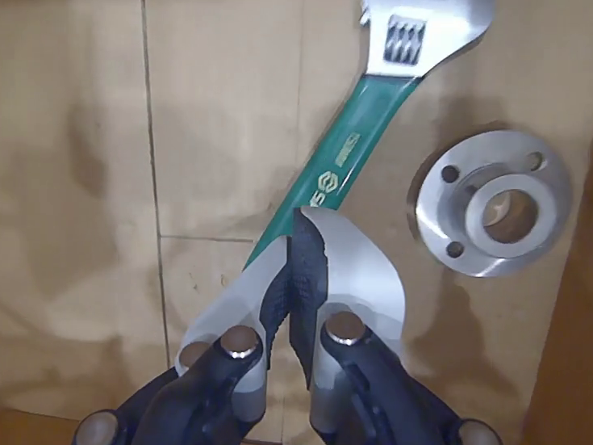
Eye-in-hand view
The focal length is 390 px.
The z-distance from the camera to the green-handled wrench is 127 mm.
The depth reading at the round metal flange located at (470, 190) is 135 mm.
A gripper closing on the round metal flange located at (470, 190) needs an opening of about 58 mm.
